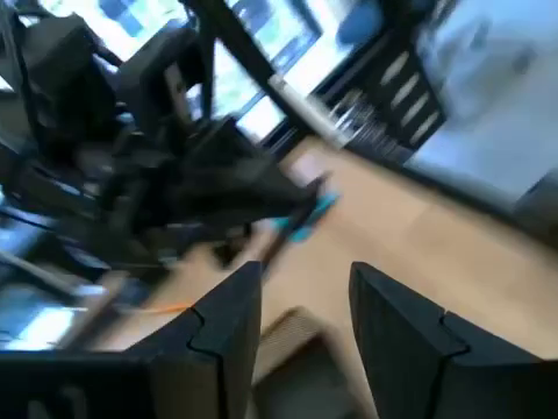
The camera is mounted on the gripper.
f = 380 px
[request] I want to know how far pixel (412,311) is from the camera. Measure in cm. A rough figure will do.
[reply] About 7 centimeters.
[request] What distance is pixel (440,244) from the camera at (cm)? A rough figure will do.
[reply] Approximately 34 centimeters.
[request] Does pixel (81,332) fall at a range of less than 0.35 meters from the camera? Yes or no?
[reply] no
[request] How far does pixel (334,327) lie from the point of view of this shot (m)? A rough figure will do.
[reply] 0.35 meters, roughly.
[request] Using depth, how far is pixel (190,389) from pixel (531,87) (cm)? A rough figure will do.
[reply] approx 181 centimeters
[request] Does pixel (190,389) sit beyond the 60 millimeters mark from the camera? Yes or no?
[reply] no
